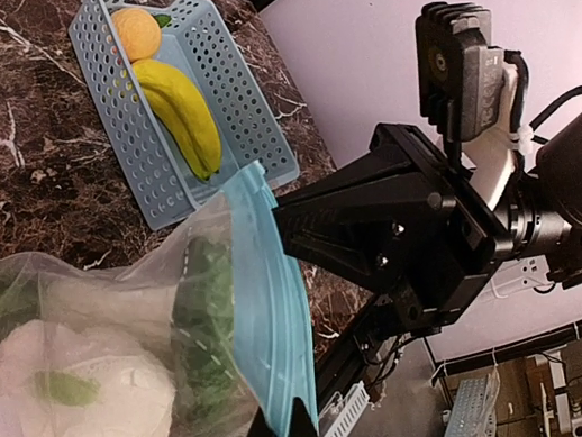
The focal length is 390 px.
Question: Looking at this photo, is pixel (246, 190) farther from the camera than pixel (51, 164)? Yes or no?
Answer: no

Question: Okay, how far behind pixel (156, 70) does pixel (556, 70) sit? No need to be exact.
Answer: ~22 cm

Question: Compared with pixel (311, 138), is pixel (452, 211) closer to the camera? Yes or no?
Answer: yes

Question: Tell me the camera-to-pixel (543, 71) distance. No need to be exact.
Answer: ~61 cm

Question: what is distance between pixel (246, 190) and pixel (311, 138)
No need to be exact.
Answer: ~63 cm

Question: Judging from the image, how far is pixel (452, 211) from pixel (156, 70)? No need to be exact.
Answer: ~34 cm

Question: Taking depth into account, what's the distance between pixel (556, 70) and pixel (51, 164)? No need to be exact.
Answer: ~84 cm

